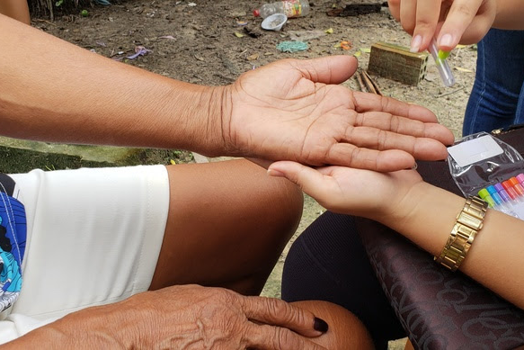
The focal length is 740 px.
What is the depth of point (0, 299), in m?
0.584
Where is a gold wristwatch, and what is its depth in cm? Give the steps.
Location: (463, 233)
Edges: (447, 267), (480, 199)
Size in pixels = √((480 − 447)² + (267 − 199)²) = 76 px
Physical size ≈ 5.5 cm
Distance from the camera = focal length × physical size ÷ size in pixels = 740 × 5.5 ÷ 76 = 53.6 cm
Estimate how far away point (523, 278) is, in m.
0.518
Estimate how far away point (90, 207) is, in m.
0.650
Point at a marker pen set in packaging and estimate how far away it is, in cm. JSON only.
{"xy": [506, 183], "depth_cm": 58.7}
